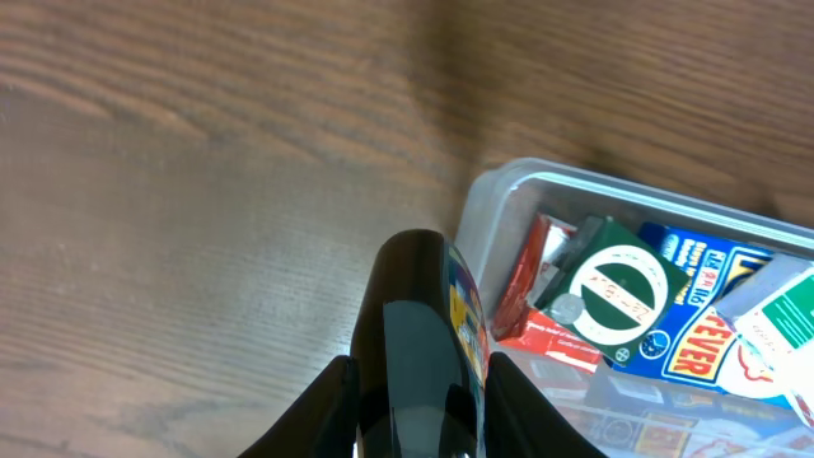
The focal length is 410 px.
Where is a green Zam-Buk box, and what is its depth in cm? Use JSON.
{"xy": [614, 286], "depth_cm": 21.9}
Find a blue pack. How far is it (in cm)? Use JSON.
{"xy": [693, 354], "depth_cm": 27.2}
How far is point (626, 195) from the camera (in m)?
0.182
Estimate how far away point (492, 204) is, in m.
0.183
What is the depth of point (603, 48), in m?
0.260
